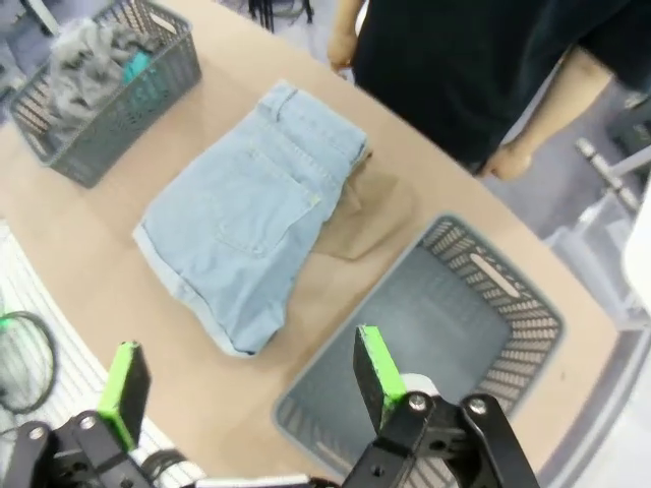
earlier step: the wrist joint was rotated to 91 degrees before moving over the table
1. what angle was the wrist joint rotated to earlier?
91 degrees
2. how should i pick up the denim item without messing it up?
grip it gently and keep it folded
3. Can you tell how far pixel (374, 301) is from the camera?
480 millimetres
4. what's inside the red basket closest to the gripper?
that basket is grey, not red, and it looks empty
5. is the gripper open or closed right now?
it's open
